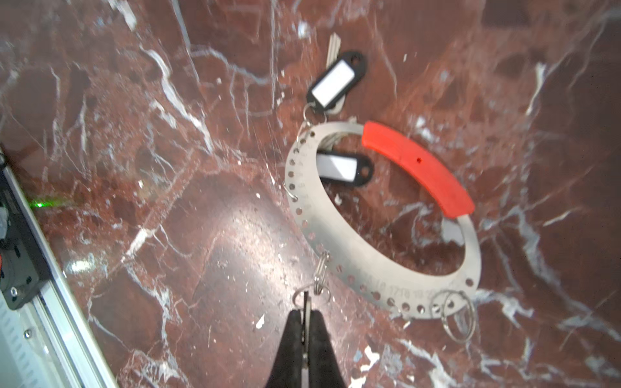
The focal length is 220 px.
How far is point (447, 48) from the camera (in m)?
0.141
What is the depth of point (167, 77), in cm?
20.1
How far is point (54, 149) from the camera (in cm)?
24.5
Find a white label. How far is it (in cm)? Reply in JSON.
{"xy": [339, 77], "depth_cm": 15.6}
